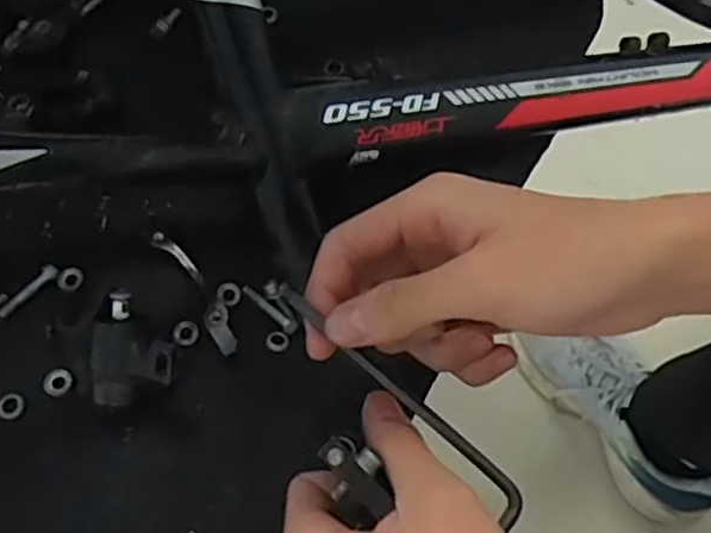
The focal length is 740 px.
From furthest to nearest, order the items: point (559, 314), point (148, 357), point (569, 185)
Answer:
point (569, 185)
point (148, 357)
point (559, 314)

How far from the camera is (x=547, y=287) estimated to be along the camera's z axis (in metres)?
0.243

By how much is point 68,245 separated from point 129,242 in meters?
0.033

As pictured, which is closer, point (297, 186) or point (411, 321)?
point (411, 321)

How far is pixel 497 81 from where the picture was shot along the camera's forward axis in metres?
0.387

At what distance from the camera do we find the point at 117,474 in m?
0.325

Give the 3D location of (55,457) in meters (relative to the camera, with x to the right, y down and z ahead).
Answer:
(-0.132, 0.084, 0.331)

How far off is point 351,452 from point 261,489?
0.263 ft

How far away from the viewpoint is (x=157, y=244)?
36.8 centimetres

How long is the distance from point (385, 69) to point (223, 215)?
108 mm

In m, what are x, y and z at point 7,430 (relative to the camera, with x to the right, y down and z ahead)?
(-0.156, 0.073, 0.338)

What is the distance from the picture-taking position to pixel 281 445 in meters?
0.343

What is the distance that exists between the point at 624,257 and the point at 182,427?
0.676 feet

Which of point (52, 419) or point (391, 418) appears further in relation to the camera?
point (52, 419)

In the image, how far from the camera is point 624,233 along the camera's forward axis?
0.810 feet

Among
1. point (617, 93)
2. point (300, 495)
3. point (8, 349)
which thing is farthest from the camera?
point (617, 93)

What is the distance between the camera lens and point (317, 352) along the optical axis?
0.914ft

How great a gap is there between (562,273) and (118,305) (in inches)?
7.52

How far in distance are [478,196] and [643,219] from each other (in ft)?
0.188

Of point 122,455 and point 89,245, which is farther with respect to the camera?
point 89,245

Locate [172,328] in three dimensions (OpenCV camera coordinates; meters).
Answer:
(-0.087, 0.030, 0.356)

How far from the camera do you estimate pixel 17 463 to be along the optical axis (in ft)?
1.089

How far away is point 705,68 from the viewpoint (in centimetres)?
44.7
